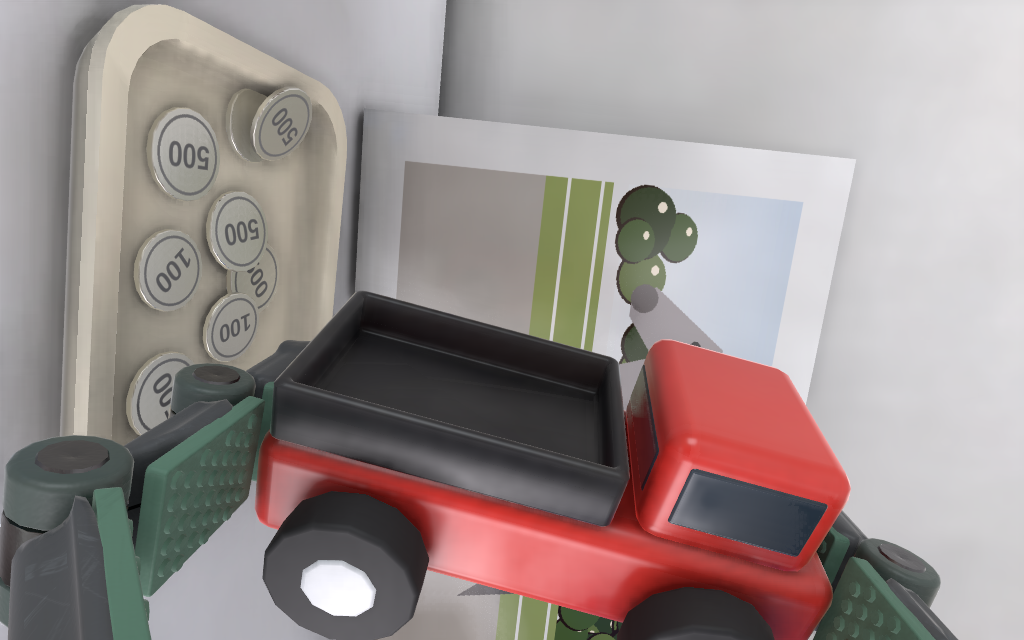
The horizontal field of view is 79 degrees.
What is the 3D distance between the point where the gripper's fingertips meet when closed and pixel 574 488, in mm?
44

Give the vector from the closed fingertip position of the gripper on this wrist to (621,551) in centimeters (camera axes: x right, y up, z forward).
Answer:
(1.4, -1.1, -3.9)

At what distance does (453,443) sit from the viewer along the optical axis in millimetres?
121

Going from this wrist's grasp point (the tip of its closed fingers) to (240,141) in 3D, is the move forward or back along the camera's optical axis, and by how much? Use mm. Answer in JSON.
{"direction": "forward", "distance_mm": 33}

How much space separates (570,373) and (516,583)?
5.5 cm

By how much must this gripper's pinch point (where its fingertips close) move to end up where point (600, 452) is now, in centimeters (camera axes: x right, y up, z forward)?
(1.2, 0.6, -2.4)

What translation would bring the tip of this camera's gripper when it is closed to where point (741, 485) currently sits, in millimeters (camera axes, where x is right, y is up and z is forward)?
(35, 5, -48)

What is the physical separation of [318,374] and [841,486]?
111 mm

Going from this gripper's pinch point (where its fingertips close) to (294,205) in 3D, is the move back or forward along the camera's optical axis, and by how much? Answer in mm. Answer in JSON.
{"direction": "forward", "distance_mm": 69}

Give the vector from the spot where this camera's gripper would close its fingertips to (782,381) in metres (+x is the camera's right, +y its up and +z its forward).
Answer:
(0.057, 0.022, -0.016)

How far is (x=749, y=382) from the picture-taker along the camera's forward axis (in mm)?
145

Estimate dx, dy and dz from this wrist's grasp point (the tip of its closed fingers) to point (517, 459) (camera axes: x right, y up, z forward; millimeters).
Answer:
(-8, 10, -45)

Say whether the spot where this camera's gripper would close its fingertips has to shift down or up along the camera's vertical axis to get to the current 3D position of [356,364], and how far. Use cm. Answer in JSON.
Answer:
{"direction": "up", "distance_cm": 2.6}

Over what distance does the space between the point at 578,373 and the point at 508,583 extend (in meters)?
0.056

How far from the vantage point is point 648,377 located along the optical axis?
0.150 m

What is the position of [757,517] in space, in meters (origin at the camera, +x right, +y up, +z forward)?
(0.048, -0.039, 0.121)

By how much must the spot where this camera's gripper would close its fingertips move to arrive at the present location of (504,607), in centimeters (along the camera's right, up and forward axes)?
(-1.3, -11.3, 15.8)

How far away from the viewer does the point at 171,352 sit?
7.26 inches

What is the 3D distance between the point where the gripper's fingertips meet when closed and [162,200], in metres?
0.129

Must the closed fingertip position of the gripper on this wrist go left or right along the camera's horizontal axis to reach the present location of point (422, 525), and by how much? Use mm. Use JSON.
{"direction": "left", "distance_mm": 27}
